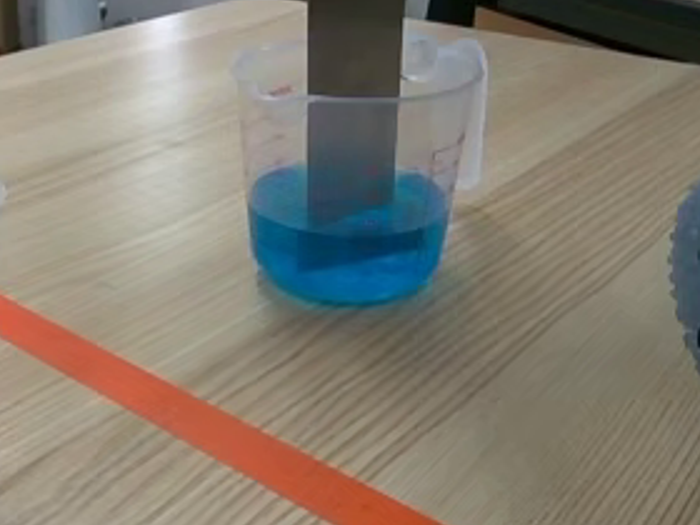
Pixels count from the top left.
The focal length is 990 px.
what's the real distance the plate at pixel (358,26) to the surface at (28,338)
Answer in cm. Number only.

16.6

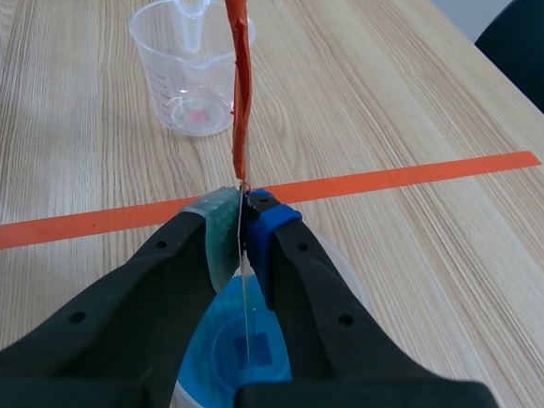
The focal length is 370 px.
what's the real distance the surface at (521,123) to the blue liquid at pixel (221,352)
Answer in cm. Number only.

40.6

